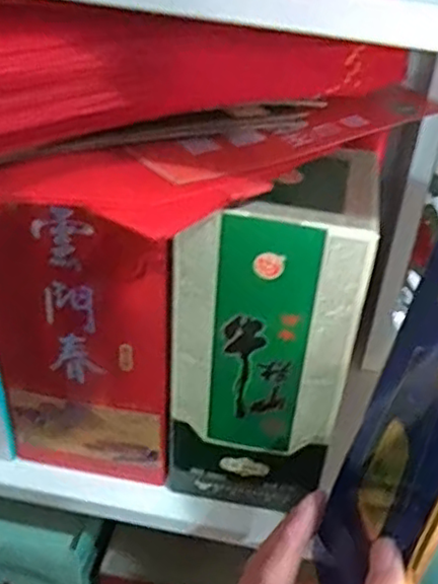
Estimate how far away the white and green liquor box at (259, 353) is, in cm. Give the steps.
Edges: (291, 171), (284, 510)
Physical span ≈ 25.3 cm
Span in the image = √((291 - 284)² + (510 - 171)²) = 339 px
Focal length ≈ 660 px
Distance from the camera = focal length · physical span / span in the image = 660 · 25.3 / 339 = 49.3 cm
